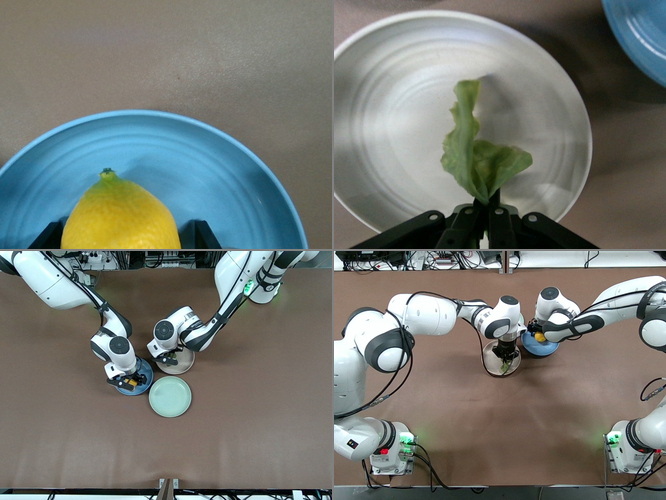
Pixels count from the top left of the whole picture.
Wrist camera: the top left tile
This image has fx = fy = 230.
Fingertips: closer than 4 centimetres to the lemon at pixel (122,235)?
No.

